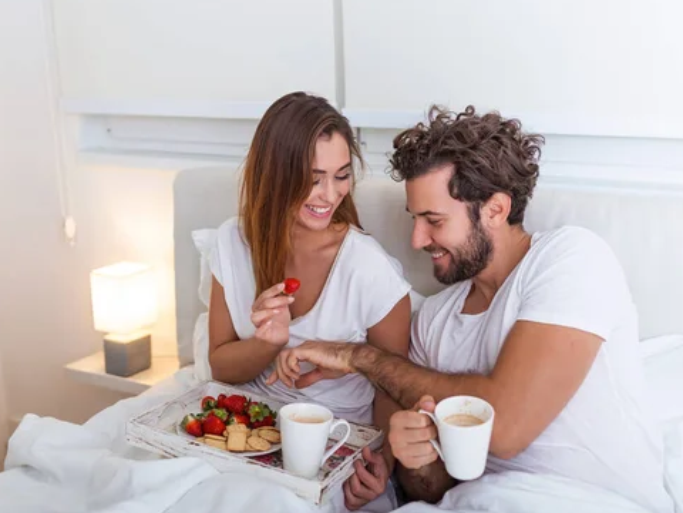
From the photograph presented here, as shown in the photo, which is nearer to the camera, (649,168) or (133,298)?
(649,168)

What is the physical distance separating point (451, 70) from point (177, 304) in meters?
0.94

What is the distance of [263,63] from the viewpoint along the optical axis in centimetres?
236

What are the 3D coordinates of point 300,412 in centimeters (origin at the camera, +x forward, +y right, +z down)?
(152, -7, 27)

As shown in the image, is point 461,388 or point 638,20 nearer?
point 461,388

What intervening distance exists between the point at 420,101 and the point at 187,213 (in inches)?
26.7

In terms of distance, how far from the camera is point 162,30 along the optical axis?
2499 millimetres

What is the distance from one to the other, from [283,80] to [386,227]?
56 cm

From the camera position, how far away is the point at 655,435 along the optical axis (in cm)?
160

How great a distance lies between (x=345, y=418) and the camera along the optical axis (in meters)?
1.89

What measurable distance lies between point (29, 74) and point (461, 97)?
141 cm

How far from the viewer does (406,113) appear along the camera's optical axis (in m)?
2.14

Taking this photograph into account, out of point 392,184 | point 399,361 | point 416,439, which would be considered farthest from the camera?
point 392,184

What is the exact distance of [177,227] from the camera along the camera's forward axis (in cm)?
233

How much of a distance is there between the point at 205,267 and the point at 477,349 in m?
0.80

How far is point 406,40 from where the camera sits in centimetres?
211

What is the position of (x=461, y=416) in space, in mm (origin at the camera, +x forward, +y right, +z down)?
(1367, 187, 250)

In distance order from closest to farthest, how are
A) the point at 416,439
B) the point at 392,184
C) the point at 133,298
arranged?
the point at 416,439 → the point at 392,184 → the point at 133,298

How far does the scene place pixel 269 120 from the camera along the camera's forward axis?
181cm

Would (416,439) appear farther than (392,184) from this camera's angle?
No

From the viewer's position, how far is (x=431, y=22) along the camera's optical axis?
206 centimetres

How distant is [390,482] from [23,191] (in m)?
1.67

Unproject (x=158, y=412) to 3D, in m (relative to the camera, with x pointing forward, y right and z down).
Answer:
(1.76, -0.37, 0.31)
